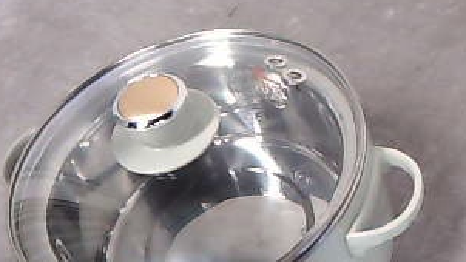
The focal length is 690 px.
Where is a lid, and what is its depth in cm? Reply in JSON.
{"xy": [230, 187], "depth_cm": 57.5}
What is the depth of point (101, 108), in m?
0.496
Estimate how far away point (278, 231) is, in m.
0.550
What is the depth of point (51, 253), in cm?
45.5
